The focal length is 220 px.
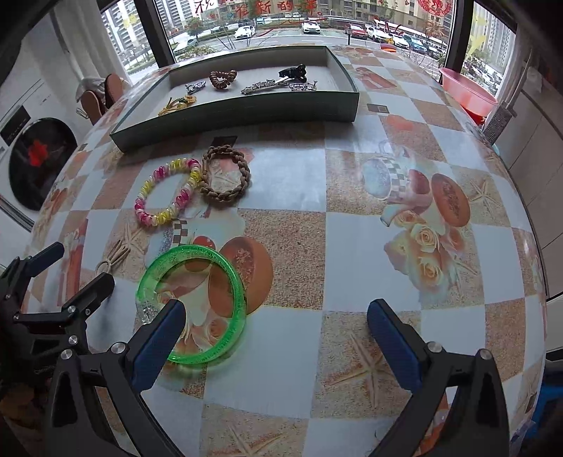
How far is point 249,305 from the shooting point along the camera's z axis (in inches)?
4.85

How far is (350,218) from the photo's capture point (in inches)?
5.51

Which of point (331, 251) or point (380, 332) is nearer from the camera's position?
point (380, 332)

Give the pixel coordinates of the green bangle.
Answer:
[192, 306]

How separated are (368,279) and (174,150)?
0.707 ft

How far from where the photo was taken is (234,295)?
0.118 meters

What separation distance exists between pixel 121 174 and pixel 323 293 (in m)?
0.245

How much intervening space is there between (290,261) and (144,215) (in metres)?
0.123

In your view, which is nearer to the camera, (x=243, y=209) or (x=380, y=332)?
(x=380, y=332)

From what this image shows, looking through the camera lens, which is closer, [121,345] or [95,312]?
[121,345]

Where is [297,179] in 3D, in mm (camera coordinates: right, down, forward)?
(16, -46, 160)

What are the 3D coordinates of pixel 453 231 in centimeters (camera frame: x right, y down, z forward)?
(13.3, -0.7, 12.2)

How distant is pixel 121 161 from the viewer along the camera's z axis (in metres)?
0.210

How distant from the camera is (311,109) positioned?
0.580ft

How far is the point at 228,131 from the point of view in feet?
0.649

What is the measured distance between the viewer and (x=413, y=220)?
0.131 m

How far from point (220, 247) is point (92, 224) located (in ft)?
0.538

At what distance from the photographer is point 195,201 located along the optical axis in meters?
0.161
